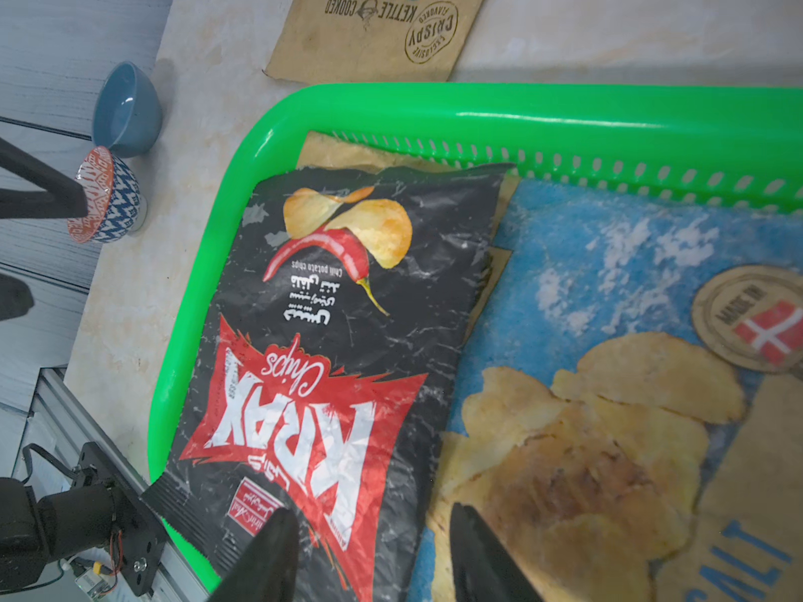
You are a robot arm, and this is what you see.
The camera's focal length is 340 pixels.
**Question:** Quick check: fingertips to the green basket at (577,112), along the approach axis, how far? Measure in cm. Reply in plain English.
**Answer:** Moving straight along its axis, the tool tip reaches the level of the green basket at (577,112) after 7.8 centimetres.

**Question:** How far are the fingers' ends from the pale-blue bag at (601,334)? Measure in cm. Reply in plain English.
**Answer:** The gap from the gripper tips to the pale-blue bag at (601,334) is around 8.8 centimetres.

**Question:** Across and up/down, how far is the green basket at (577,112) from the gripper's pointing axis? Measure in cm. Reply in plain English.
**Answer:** The in-plane displacement from the gripper axis to the green basket at (577,112) amounts to 7.2 centimetres to the right and 9.6 centimetres up.

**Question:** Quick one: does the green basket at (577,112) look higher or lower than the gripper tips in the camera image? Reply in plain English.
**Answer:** In the camera image, the green basket at (577,112) appears higher than the gripper tips.

